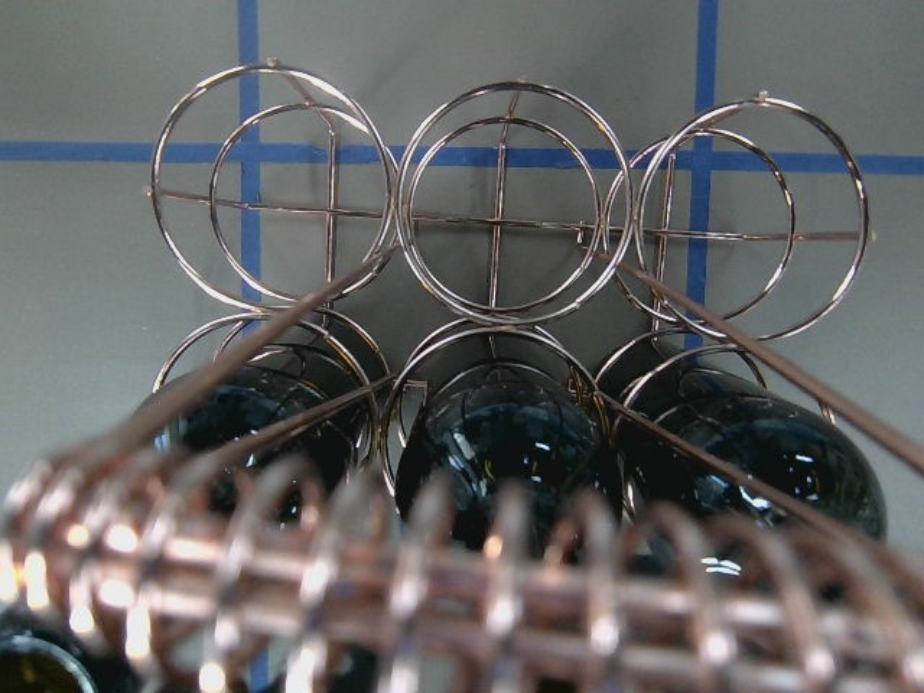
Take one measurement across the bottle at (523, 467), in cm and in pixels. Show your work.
True span ≈ 6.9 cm
Opposite edges: (417, 419), (620, 512)
Apparent span = √((620 − 417)² + (512 − 419)²) = 223 px
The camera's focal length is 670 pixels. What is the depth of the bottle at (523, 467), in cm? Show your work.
Distance from the camera = focal length × true span / apparent span = 670 × 6.9 / 223 = 20.7 cm
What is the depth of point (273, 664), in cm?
36.9
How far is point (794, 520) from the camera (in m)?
0.18
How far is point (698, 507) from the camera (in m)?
0.20
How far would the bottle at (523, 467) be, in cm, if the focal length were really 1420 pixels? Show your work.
Distance from the camera = focal length × true span / apparent span = 1420 × 6.9 / 223 = 43.9 cm
